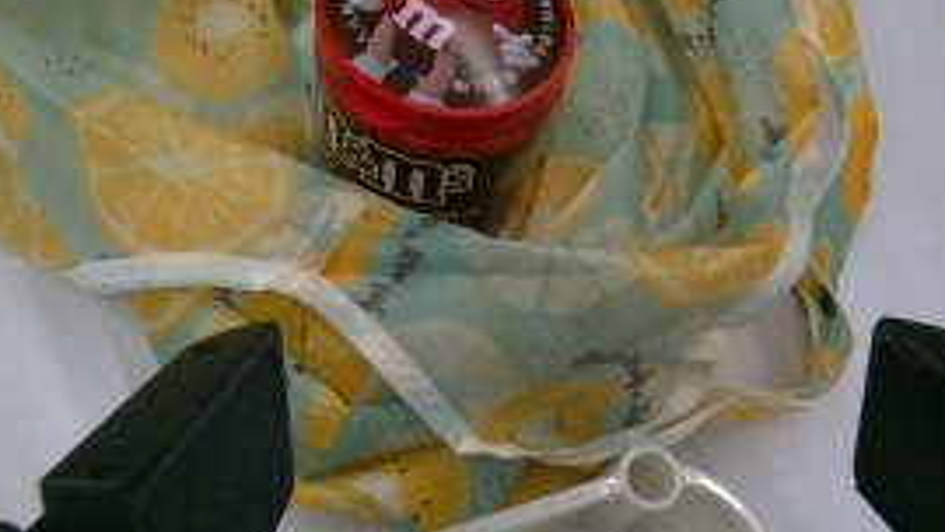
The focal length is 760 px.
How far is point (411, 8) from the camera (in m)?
0.180
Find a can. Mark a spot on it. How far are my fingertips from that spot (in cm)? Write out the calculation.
Where the fingertips would meet: at (566, 352), depth ≈ 11.2 cm
Can: at (442, 1), depth ≈ 18.3 cm
Ahead = object depth - fingertip depth = 18.3 - 11.2 = 7.1 cm
Right of the fingertips ≈ -2.4 cm
Down from the fingertips ≈ -8.0 cm
Total distance = √(ahead² + right² + down²) = √(7.1² + (-2.4)² + (-8.0)²) = 11.0 cm
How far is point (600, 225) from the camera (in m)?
0.220
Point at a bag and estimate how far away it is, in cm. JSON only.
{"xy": [89, 71], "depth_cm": 17.7}
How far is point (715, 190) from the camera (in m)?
0.245
